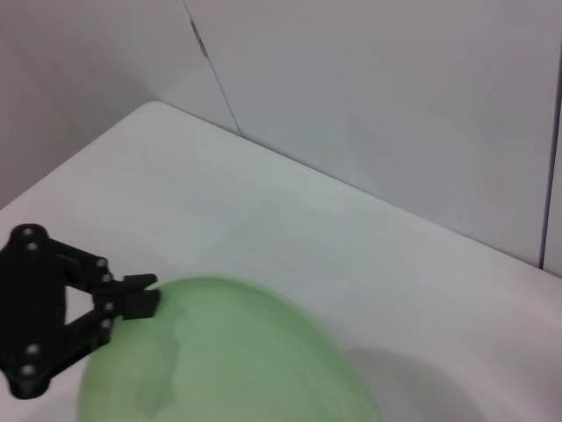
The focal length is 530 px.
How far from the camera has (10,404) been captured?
1.655 feet

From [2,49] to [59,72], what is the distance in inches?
8.04

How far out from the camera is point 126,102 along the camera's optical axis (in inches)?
36.26

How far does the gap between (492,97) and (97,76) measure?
0.752 m

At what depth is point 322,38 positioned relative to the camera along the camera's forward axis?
17.42 inches

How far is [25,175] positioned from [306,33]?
1.084 metres

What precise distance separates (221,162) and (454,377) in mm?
384

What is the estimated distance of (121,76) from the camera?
84.8 centimetres

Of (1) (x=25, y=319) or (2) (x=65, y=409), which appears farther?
(2) (x=65, y=409)

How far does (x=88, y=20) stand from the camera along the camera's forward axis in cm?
78.5

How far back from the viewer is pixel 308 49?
46.7 cm

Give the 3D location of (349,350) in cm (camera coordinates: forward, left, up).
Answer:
(44.7, -5.3, -11.6)

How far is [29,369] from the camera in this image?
0.852ft

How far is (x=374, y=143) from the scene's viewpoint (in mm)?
493

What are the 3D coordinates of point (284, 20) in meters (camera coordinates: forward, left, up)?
(0.463, 0.002, 0.166)

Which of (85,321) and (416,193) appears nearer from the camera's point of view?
(85,321)

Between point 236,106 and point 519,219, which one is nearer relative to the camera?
point 519,219
